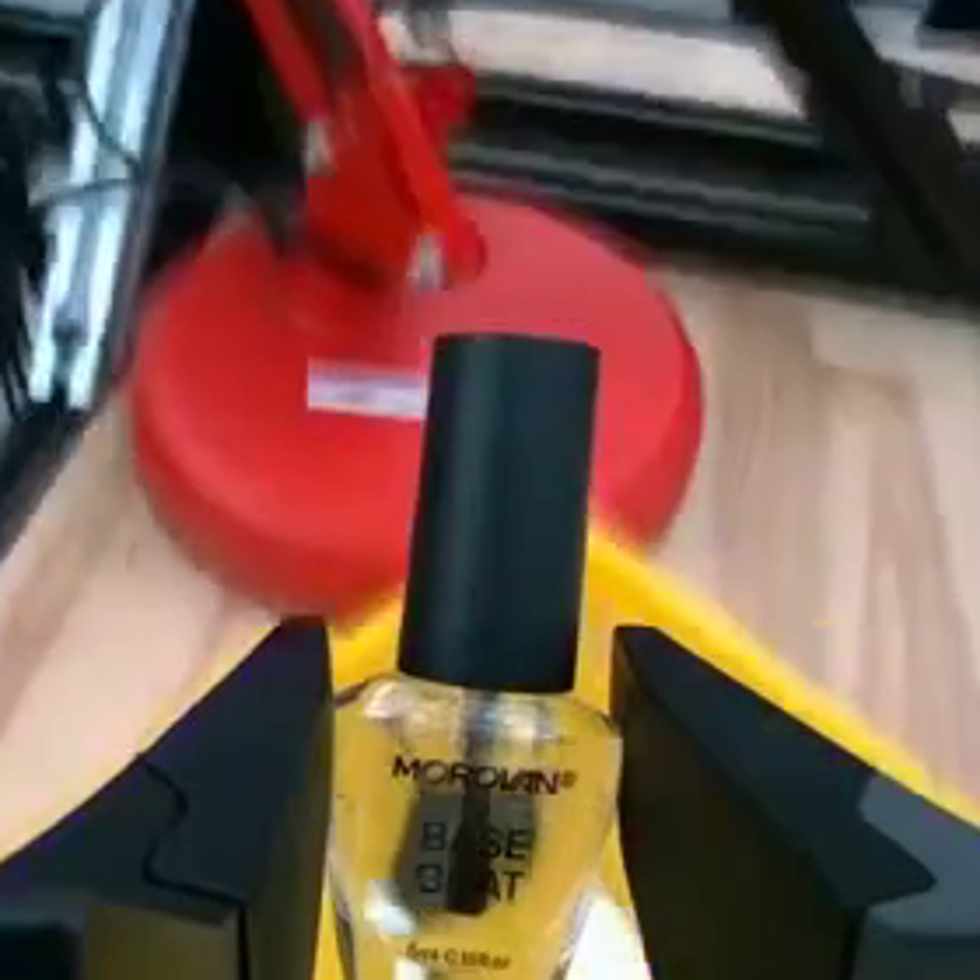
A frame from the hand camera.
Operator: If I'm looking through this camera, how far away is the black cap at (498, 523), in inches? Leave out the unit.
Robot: 3
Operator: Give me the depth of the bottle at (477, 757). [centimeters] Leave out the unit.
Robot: 8
